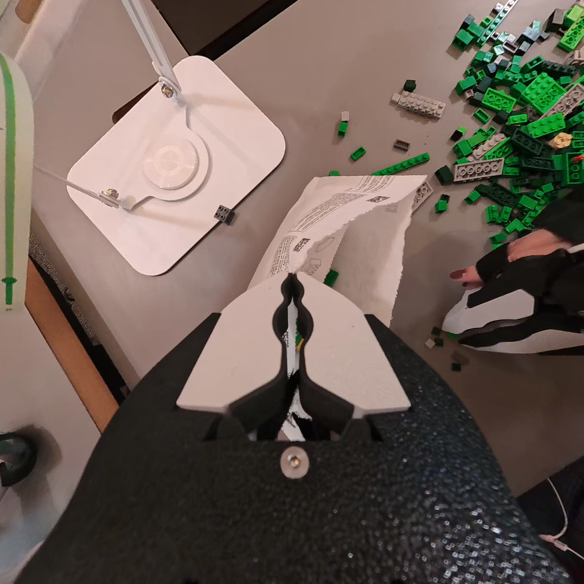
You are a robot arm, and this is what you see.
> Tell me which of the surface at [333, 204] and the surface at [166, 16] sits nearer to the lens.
the surface at [333, 204]
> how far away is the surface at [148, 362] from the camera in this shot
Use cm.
27.8 centimeters
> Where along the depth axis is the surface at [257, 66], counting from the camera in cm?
28.2 centimeters
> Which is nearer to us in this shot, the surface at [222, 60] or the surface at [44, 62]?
the surface at [44, 62]
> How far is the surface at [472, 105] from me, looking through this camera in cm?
26.6 centimeters
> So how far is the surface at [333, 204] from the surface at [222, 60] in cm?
26.4 centimeters
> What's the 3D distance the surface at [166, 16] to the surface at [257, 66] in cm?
12.5 centimeters
